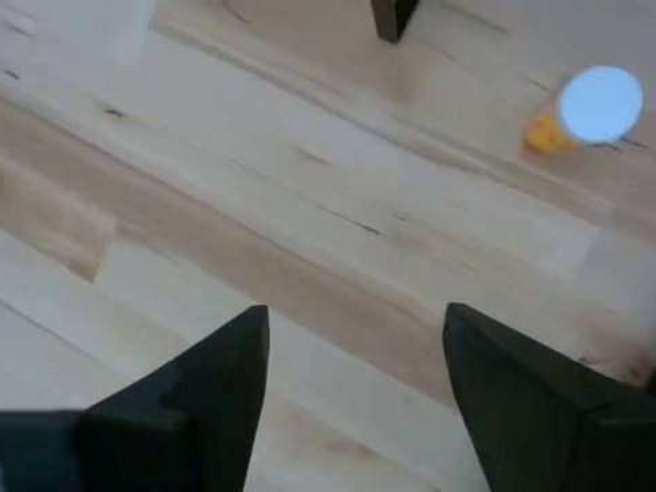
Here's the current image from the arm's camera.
<question>To point the jaws dead-on at the small orange bottle at column 584, row 110, how much should they move horizontally and vertically in the gripper's frame? In cm, please.</question>
<answer>right by 8.5, up by 4.7</answer>
<question>Looking down the gripper's axis, how far ahead of the tips is the small orange bottle at column 584, row 110? In cm, please.</question>
<answer>6.7</answer>
